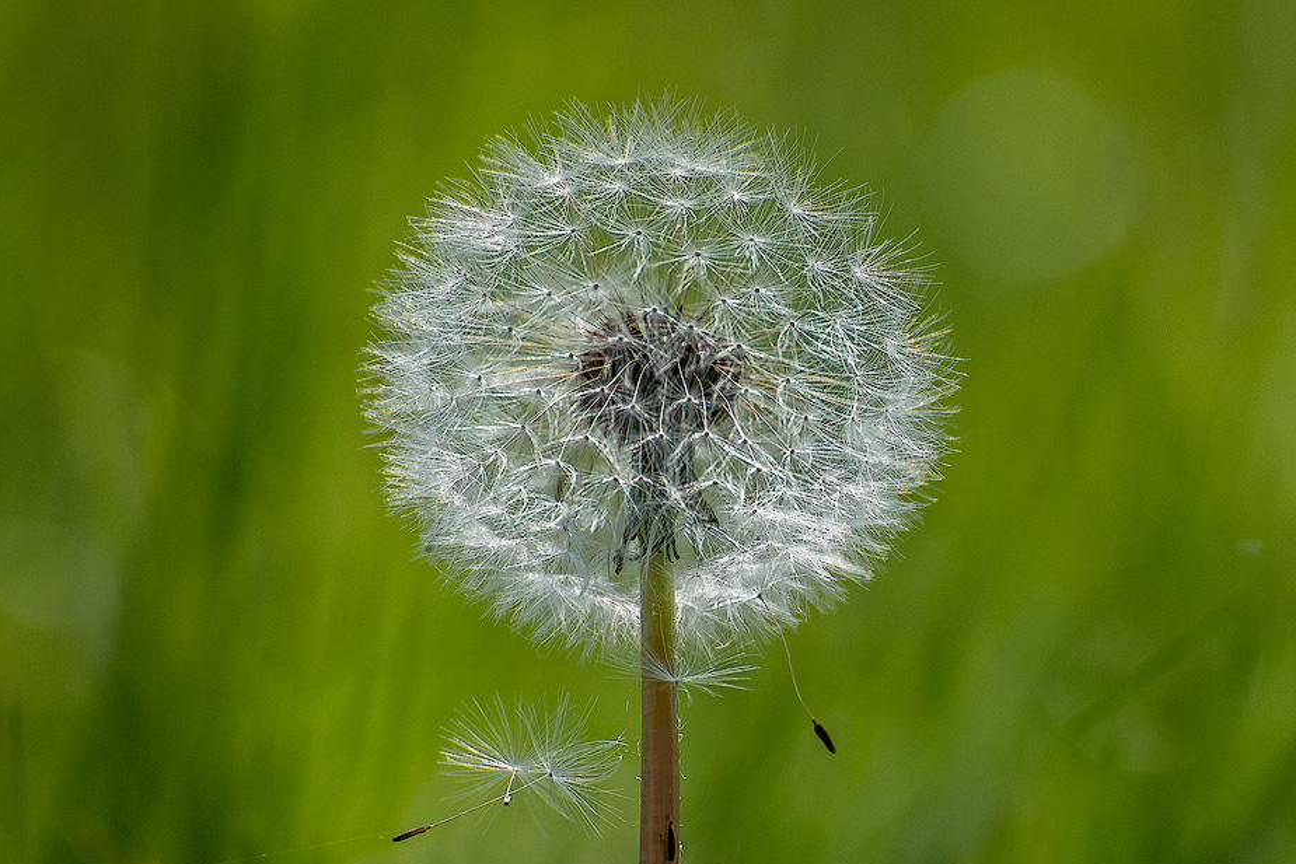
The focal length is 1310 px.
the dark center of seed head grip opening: 0.01 metres
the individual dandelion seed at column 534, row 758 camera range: 0.09 metres
